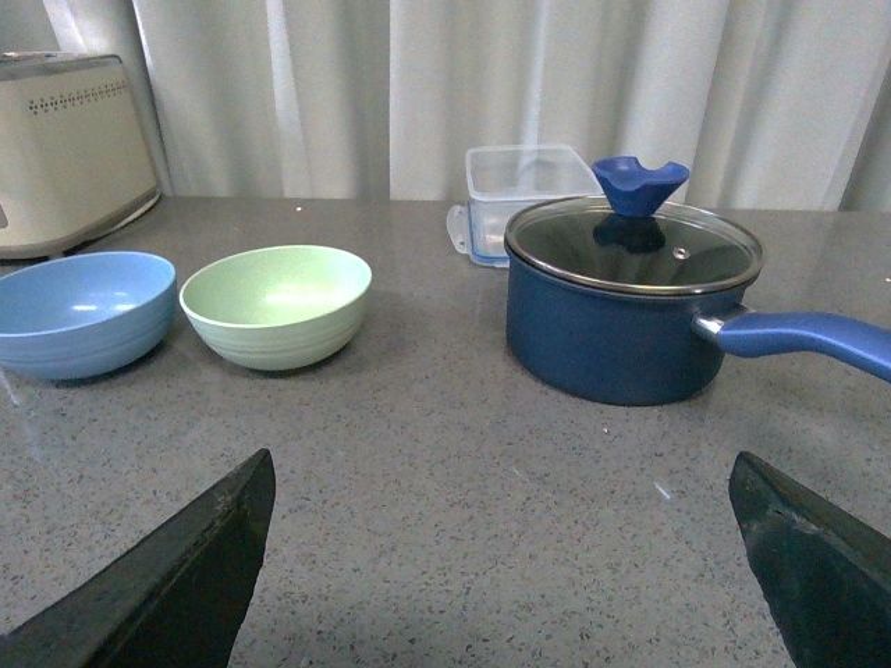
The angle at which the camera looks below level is 30°.
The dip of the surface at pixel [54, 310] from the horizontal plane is 45°.
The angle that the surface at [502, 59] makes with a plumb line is 3°.
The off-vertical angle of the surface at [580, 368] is 3°.
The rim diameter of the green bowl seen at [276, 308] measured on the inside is 5 inches.
